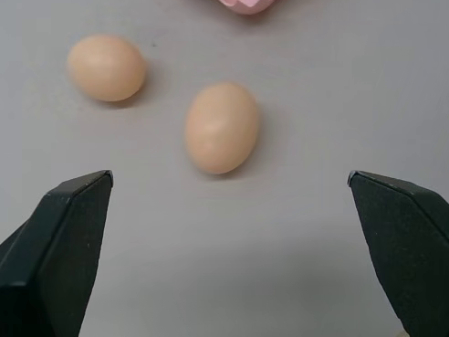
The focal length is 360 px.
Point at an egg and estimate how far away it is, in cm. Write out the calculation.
Location: (222, 124)
Edges: (222, 82), (222, 173)
Size in pixels = 173 - 82 = 91 px
Physical size ≈ 4.5 cm
Distance = focal length · physical size / size in pixels = 360 · 4.5 / 91 = 17.8 cm
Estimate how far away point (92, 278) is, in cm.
8.2
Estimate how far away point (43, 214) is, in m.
0.070
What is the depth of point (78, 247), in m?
0.074
